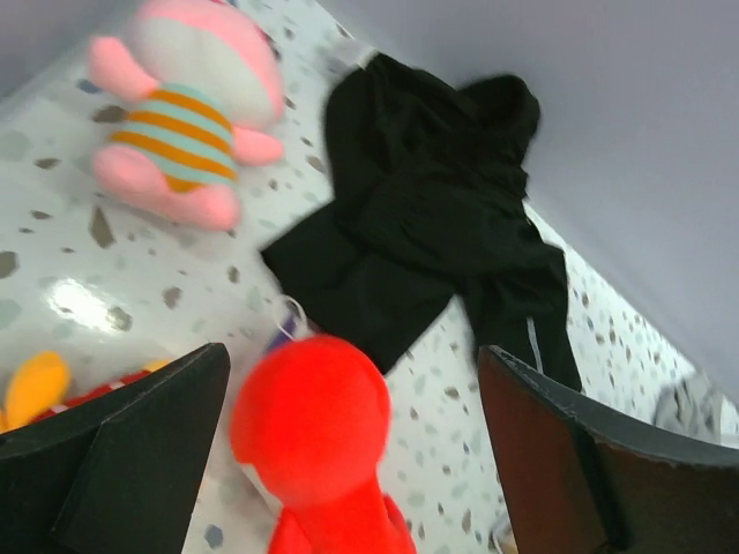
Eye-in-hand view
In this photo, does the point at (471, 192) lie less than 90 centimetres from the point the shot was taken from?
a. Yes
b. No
a.
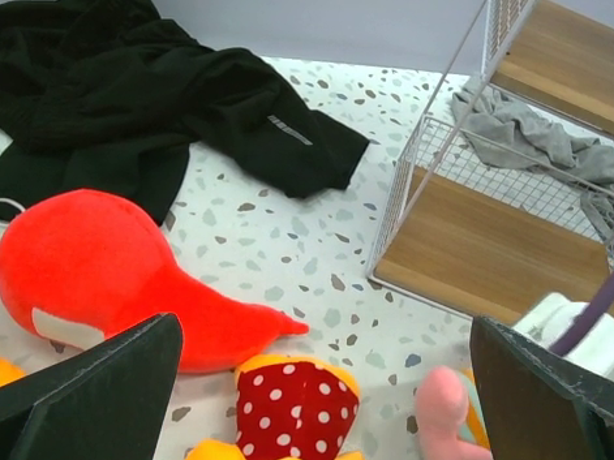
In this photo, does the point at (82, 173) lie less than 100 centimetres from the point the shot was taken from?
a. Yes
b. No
a.
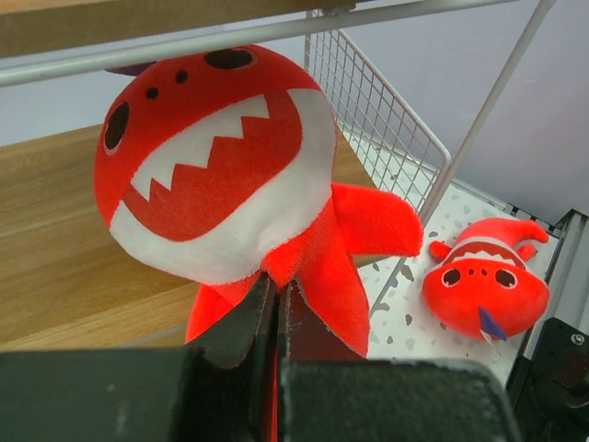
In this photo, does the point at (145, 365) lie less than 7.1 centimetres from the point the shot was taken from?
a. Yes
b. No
a.
